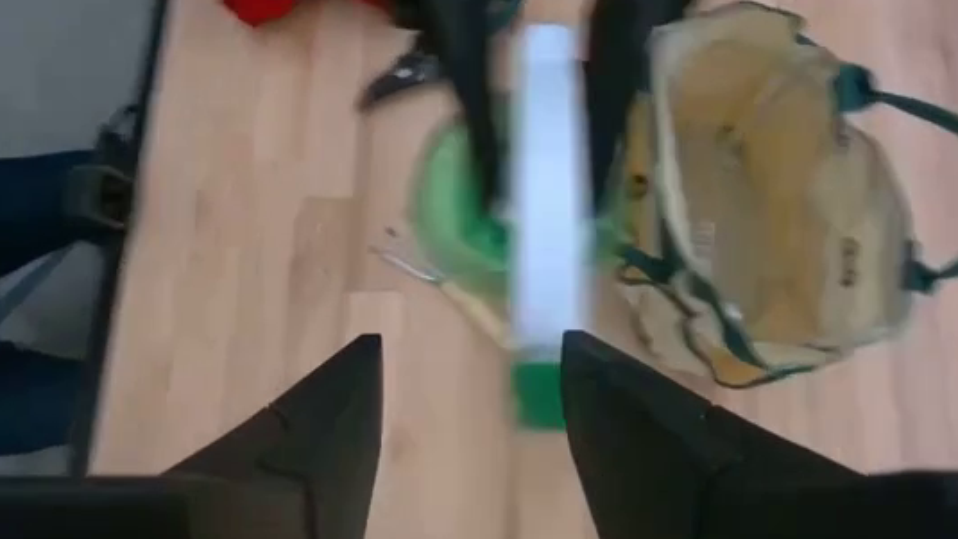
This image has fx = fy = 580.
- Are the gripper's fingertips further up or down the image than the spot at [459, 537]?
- up
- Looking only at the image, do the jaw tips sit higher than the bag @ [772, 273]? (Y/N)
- N
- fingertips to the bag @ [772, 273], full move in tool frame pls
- right by 23.1cm, then down by 9.3cm, then forward by 27.0cm
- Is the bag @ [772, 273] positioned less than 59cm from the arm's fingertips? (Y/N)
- Y
